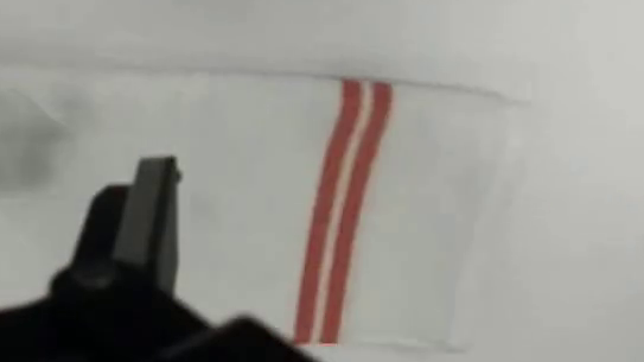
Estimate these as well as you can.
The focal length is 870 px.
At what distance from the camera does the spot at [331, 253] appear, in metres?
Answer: ~0.435m
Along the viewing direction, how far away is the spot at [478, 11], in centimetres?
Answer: ~41.2cm
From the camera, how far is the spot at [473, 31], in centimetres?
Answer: ~41.5cm
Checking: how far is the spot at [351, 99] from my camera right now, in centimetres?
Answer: ~40.3cm
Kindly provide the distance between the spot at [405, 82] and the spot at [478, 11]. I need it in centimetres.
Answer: ~4.8cm
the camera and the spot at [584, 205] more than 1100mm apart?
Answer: no
